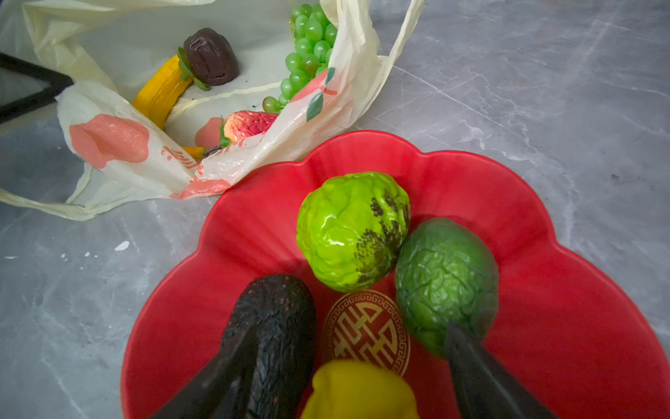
please estimate depth for the point at column 499, row 195
Measure in inches.
Answer: approx. 5.8 inches
Estimate depth: the point at column 347, row 25. Measure in inches.
Answer: approx. 5.4 inches
Using depth, how far is the point at column 404, row 243 from the point at column 139, row 294 (inches)?
Answer: approx. 8.9 inches
